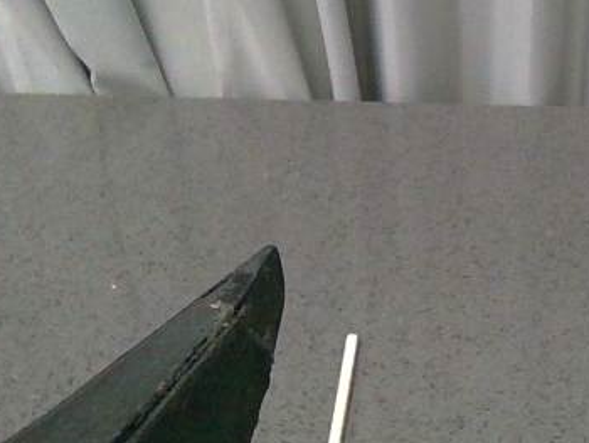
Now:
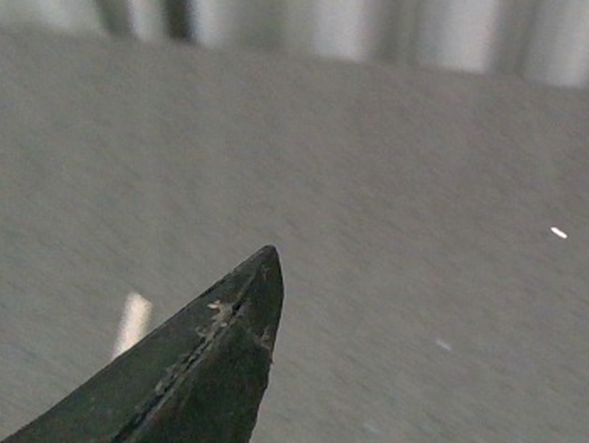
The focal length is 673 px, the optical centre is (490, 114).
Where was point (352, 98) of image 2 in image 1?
[529, 142]
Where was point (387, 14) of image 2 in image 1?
[557, 59]
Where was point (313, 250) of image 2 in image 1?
[502, 289]
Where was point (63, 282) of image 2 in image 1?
[289, 319]
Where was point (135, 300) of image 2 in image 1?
[348, 336]
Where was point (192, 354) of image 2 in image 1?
on the gripper
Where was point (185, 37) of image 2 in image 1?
[376, 96]
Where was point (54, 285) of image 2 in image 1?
[282, 322]
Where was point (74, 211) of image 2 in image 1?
[295, 257]
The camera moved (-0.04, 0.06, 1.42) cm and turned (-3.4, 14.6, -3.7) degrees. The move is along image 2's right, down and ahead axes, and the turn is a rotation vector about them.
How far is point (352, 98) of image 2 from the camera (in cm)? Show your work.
In image 1: (529, 142)
Lens distortion: small
With the camera's turn undone = (529, 142) rotated by (3.4, -14.6, 3.7) degrees = (355, 99)
Disparity in x = 355 − 352 = 3 px, too small to triangulate
Depth ≈ 61.9 cm
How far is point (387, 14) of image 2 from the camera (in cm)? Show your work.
In image 1: (557, 59)
Lens distortion: small
With the camera's turn undone = (557, 59) rotated by (3.4, -14.6, 3.7) degrees = (389, 17)
Disparity in y = 17 − 14 = 3 px, too small to triangulate
Depth ≈ 69.2 cm
